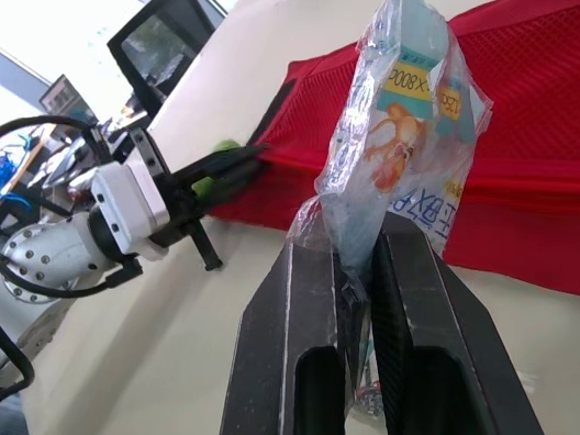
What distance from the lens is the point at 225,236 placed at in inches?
14.11

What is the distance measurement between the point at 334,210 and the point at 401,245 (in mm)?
13

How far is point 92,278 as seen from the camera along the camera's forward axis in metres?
0.330

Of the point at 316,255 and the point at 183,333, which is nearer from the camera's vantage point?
the point at 316,255

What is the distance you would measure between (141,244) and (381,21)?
244mm

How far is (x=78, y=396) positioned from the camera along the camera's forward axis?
38.5cm

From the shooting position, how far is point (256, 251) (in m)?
0.322

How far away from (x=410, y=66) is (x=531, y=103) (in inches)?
6.35

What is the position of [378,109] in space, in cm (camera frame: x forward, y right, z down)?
(7.6, 1.6, -1.9)

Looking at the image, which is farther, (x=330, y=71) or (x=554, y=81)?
(x=330, y=71)

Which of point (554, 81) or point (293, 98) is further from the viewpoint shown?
point (293, 98)

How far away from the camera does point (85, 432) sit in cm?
34.9

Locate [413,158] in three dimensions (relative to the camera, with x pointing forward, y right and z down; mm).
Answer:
(86, 25, -12)

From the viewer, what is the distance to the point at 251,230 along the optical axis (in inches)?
13.34

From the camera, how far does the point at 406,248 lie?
0.239ft

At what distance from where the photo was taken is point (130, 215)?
0.271m

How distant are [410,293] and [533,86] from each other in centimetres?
19.5
